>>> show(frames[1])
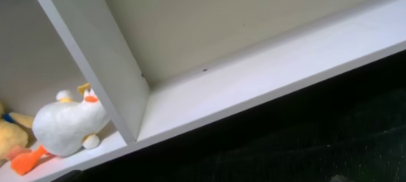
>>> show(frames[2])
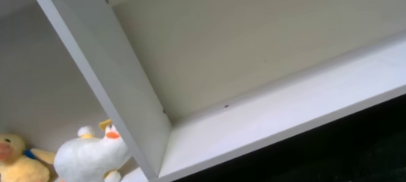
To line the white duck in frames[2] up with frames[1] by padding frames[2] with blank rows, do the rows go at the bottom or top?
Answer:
bottom
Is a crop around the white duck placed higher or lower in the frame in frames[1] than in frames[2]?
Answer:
higher
